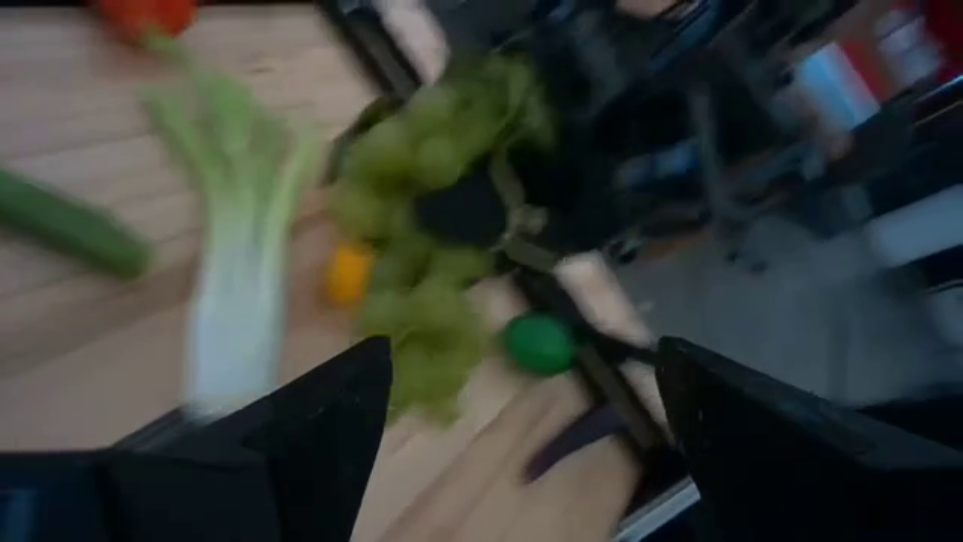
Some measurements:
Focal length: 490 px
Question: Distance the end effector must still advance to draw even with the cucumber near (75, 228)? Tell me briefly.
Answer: About 22.2 cm, forward only.

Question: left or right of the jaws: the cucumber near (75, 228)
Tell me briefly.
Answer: Hmm, left.

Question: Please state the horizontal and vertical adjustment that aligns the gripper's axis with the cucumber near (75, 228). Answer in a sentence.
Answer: It's 29.0 cm to the left and 2.6 cm down in the gripper's frame.

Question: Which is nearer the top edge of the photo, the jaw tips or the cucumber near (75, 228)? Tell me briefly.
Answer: The cucumber near (75, 228) is nearer the top of the photo than the jaw tips.

